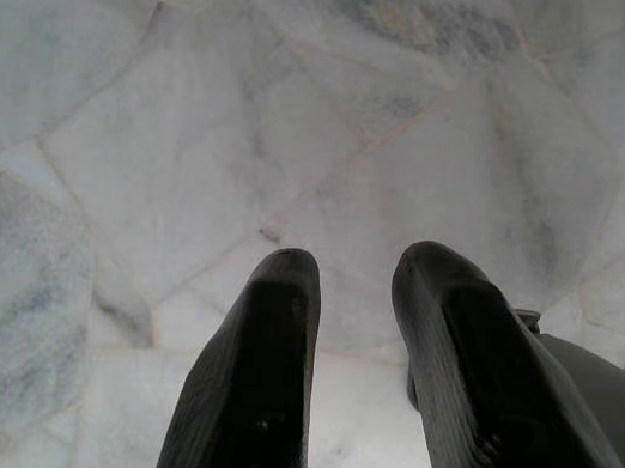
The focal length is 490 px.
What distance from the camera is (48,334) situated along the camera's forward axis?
0.730m

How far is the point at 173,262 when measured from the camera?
70.7 centimetres

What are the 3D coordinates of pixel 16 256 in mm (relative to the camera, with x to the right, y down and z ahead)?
(-445, 34, 744)

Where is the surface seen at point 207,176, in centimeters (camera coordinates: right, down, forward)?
(-15.0, -8.2, 70.7)

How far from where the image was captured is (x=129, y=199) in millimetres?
722

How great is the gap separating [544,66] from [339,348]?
1.560 feet

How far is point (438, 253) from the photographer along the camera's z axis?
9.1cm

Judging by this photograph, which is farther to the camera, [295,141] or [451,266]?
[295,141]

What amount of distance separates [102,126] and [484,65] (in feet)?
1.830

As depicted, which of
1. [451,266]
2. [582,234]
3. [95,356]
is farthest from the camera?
[95,356]

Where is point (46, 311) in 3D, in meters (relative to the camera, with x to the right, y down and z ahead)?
(-0.393, 0.115, 0.732)

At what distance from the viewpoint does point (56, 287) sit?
2.399 ft

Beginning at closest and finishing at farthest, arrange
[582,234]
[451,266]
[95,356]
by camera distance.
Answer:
[451,266] < [582,234] < [95,356]

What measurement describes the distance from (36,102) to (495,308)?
2.778 ft

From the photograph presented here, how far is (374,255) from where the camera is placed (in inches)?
26.32

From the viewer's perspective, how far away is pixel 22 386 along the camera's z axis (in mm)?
732

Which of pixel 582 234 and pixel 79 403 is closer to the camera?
pixel 582 234

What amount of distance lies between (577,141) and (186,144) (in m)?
0.542

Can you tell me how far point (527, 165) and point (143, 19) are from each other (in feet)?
1.957

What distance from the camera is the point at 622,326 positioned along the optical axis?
62.5 centimetres

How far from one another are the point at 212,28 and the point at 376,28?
239 mm

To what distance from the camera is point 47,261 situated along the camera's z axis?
736 mm
